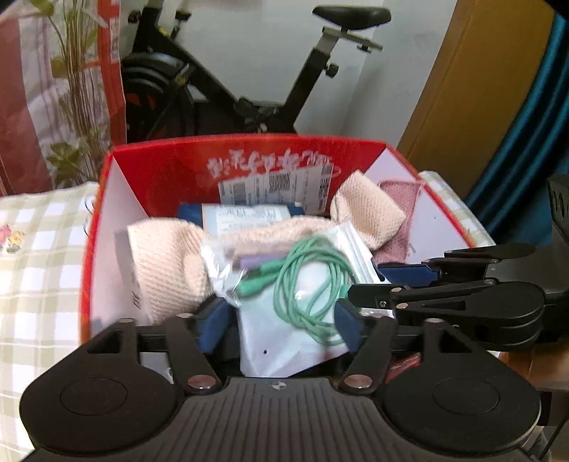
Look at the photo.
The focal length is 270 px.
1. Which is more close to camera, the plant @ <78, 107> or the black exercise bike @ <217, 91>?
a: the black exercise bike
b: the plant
b: the plant
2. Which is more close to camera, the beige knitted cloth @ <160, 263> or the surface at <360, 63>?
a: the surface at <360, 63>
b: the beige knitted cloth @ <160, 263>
b: the beige knitted cloth @ <160, 263>
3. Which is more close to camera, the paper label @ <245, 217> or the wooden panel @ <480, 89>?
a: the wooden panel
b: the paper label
b: the paper label
